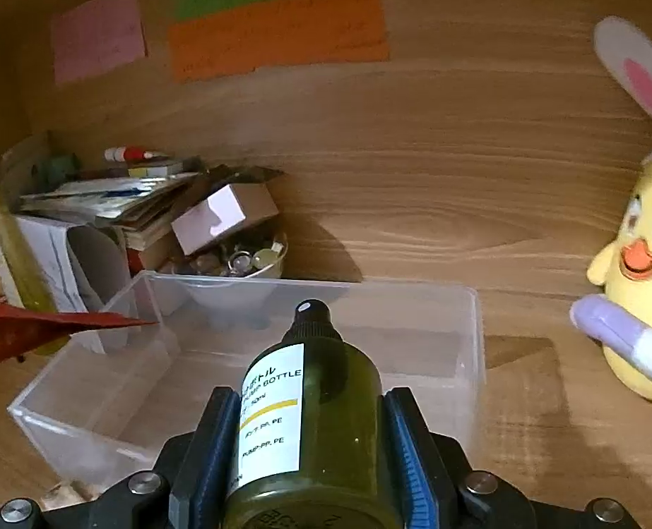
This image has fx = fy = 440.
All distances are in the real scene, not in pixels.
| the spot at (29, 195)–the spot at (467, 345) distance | 43.0 centimeters. |
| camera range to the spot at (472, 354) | 22.2 centimeters. |
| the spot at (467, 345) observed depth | 26.5 centimeters. |
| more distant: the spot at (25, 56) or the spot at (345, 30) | The spot at (25, 56). |
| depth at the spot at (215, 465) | 8.1 centimeters. |
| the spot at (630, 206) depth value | 25.9 centimeters. |
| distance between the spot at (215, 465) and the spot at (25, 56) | 58.5 centimeters. |
